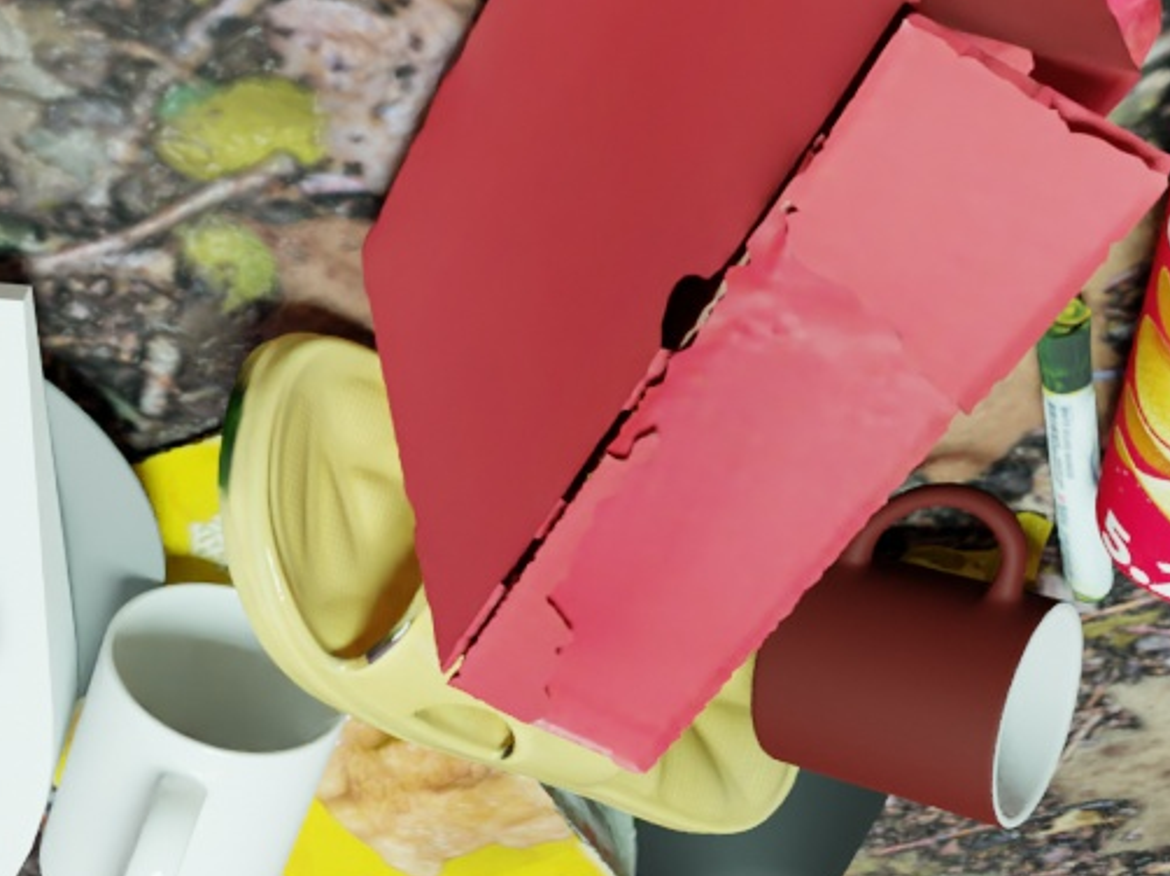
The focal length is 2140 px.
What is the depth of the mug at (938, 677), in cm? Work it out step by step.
Opposite edges: (764, 643), (1070, 727)
Actual span ≈ 10.0 cm
Span in the image = sqrt((1070 - 764)^2 + (727 - 643)^2) = 317 px
Distance from the camera = focal length * actual span / span in the image = 2140 * 10.0 / 317 = 67.5 cm
